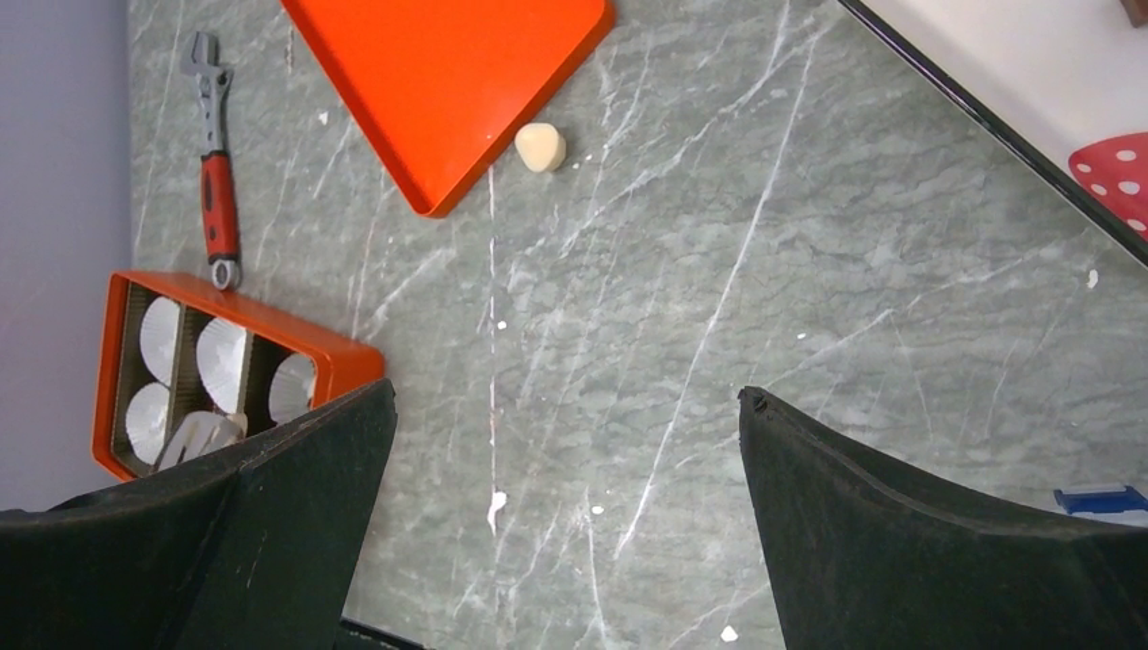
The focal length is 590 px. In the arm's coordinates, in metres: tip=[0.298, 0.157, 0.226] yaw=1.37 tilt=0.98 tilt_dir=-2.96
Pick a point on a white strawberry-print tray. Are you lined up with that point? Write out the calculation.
White strawberry-print tray: pixel (1045, 57)
Spot straight below the gripper: (761, 358)
Error right in the picture ≈ 0.131 m
Error up in the picture ≈ 0.143 m
Picture right, in the arm's axes = (cos(yaw), sin(yaw)) = (cos(1.37), sin(1.37)) = (0.199, 0.980)
Picture up, in the arm's axes = (-sin(yaw), cos(yaw)) = (-0.980, 0.199)
Move = error right × picture right + error up × picture up = 0.131 × (0.199, 0.980) + 0.143 × (-0.980, 0.199) = (-0.114, 0.157) m
Target = tip + move = (0.298, 0.157) + (-0.114, 0.157) = (0.184, 0.314) m
Distance to move = √((-0.114)² + 0.157²) = 0.194 m
Lined up (within 0.02 m)? 0.194 ≥ 0.02, so no
